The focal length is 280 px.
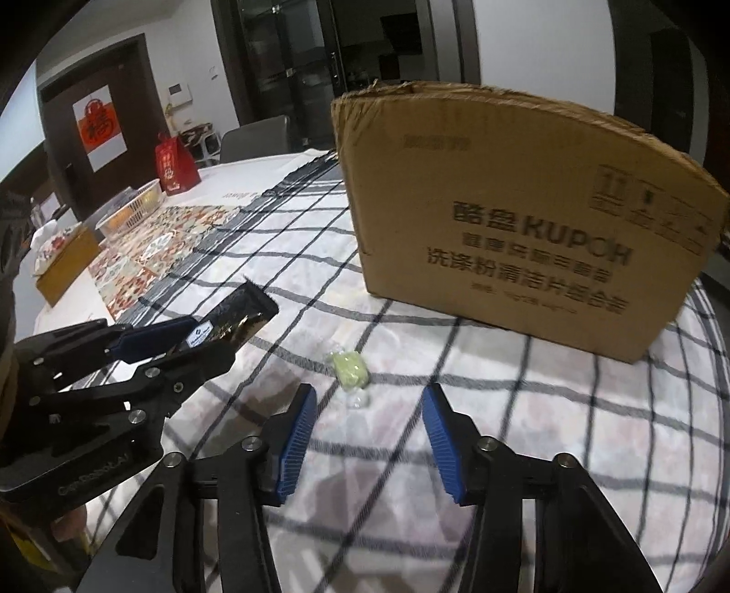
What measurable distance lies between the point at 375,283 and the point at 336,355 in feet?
0.209

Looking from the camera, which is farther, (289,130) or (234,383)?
(289,130)

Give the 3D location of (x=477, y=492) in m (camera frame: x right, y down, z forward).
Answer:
(0.030, 0.049, 0.062)

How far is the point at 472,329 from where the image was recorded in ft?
0.623

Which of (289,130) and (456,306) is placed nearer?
(456,306)

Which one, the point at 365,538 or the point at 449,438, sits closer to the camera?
the point at 449,438

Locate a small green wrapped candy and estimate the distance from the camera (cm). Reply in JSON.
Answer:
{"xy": [350, 368], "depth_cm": 17.1}

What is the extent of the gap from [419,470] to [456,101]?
179 mm

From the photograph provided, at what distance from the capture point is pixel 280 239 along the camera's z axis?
1.028 ft

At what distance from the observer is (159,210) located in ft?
1.948

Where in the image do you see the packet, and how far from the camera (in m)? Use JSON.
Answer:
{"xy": [237, 317], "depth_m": 0.135}

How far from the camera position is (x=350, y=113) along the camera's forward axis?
0.378 ft

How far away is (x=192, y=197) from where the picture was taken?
57.2 cm

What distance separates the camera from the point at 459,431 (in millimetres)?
86

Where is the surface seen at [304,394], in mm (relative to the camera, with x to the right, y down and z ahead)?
(-26, 32, 108)

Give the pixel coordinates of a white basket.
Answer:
(132,212)

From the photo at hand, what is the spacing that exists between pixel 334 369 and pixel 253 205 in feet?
1.148

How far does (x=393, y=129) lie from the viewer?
0.113 metres

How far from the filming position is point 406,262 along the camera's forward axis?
0.179 metres

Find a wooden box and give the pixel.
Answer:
[69, 265]

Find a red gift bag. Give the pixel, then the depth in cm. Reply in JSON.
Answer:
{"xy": [174, 164], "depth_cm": 59.0}

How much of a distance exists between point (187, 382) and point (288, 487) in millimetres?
66
